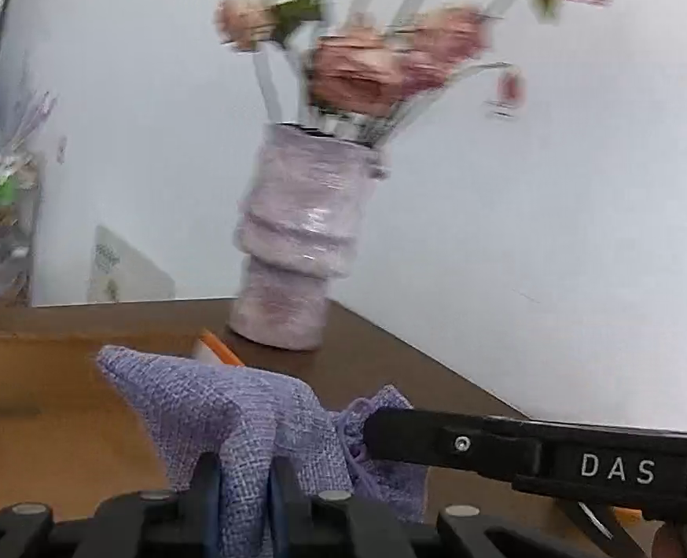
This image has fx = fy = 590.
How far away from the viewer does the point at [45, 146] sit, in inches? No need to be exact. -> Close to 70 in.
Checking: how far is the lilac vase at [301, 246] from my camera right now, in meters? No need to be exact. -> Somewhere near 0.60 m.
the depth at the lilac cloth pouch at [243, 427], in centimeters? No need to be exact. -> Somewhere near 13 cm.
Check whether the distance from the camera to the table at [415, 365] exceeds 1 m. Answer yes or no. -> no
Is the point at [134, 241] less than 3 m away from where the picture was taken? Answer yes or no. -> yes
